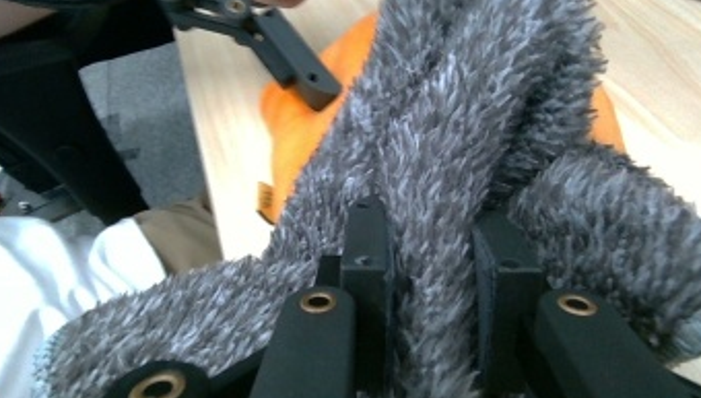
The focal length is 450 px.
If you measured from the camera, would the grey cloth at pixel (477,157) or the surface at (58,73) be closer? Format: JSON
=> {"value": "grey cloth at pixel (477,157)"}
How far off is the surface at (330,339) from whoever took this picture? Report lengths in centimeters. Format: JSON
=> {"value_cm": 6.0}
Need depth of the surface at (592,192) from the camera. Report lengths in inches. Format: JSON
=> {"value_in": 3.1}
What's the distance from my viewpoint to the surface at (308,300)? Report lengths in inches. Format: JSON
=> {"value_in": 2.7}
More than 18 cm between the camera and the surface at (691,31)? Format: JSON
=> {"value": true}
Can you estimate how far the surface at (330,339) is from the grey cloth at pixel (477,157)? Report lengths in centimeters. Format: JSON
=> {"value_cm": 4.1}
